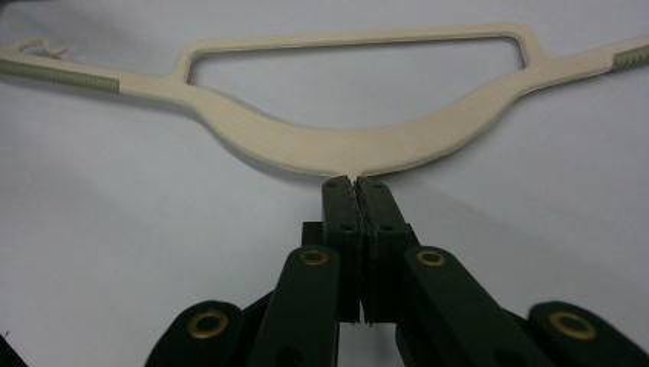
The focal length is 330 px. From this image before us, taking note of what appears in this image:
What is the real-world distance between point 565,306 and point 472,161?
0.238ft

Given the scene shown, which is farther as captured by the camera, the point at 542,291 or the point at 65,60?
the point at 65,60

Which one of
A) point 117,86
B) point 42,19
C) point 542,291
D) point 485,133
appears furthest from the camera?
point 42,19

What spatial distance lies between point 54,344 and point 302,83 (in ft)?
0.44

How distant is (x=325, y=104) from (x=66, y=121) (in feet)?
0.39

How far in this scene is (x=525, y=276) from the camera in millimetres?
106

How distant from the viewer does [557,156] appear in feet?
0.39

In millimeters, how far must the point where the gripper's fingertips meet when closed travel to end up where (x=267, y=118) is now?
48

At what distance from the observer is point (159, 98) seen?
0.14 metres

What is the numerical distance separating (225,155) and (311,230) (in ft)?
0.22

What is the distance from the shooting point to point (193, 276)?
0.392 feet

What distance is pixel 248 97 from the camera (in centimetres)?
14.5

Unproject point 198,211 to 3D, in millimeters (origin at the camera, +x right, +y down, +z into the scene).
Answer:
(-49, 11, 128)

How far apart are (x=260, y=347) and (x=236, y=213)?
0.08 m

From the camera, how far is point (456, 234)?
0.371 ft

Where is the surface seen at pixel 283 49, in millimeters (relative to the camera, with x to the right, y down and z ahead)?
(-18, -61, 152)

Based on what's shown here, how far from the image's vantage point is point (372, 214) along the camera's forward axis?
0.257ft

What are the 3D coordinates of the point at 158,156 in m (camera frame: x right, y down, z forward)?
(-0.069, -0.011, 0.139)

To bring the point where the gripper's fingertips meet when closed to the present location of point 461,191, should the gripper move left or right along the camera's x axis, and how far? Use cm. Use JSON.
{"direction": "right", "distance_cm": 4.0}

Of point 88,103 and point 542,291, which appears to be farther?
point 88,103

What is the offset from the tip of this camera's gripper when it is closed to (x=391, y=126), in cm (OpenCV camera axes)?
(1.4, -2.6, 0.2)

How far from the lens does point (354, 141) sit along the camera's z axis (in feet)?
0.35

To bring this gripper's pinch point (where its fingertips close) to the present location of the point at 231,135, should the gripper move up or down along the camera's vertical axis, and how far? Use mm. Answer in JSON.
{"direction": "up", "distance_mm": 26}

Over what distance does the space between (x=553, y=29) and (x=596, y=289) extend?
0.10 metres

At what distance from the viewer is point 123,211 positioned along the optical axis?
0.434ft

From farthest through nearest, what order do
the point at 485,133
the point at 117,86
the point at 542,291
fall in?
the point at 117,86
the point at 485,133
the point at 542,291

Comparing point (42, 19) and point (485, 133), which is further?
point (42, 19)
